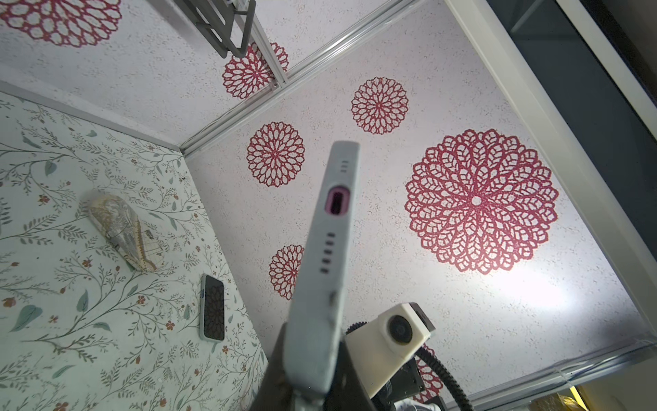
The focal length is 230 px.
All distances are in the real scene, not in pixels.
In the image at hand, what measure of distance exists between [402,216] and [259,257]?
0.47 metres

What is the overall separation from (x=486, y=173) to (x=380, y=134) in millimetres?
314

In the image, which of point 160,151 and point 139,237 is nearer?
point 139,237

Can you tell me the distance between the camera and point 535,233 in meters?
0.62

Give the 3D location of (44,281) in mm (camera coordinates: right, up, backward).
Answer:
(-369, -100, -317)

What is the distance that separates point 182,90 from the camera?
0.62 m

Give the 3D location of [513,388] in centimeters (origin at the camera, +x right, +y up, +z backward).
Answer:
(53.4, -46.0, -61.1)

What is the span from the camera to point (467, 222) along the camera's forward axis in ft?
2.15

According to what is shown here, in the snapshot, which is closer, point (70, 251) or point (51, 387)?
point (51, 387)

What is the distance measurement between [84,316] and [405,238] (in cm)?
70.8

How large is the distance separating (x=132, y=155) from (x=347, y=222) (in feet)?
2.20

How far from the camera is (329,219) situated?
0.08m

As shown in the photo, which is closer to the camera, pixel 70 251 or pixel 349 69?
pixel 70 251

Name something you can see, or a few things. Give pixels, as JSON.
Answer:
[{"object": "patterned glasses case", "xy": [124, 236]}]

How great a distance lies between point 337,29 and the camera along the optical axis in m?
0.67

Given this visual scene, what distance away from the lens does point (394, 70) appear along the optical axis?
0.70m

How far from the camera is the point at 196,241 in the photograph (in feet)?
2.06

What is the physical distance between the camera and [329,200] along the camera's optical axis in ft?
0.27
